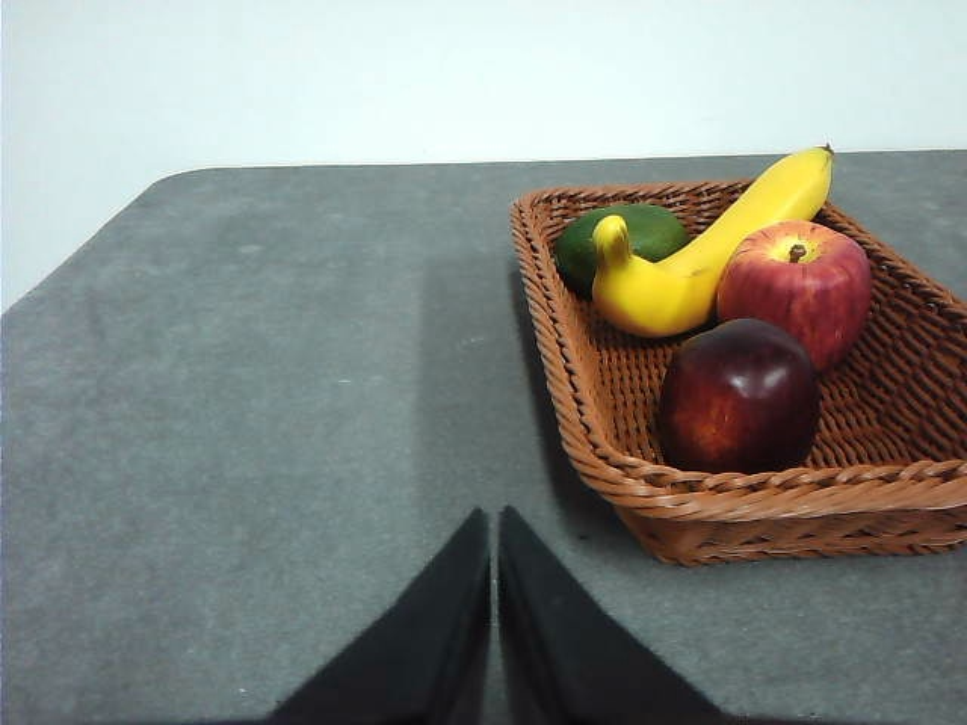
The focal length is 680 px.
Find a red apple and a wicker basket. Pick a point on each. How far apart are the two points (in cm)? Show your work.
Red apple: pixel (797, 289), depth ≈ 31.2 cm
Wicker basket: pixel (784, 499), depth ≈ 21.0 cm
Difference in the image plane ≈ 8.9 cm
Depth difference = 31.2 − 21.0 = 10.2 cm
Straight-line distance = √(difference in the image plane² + depth difference²) = √(8.9² + 10.2²) = 13.5 cm
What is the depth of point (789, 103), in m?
0.692
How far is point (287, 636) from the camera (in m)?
0.239
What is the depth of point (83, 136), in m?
0.659
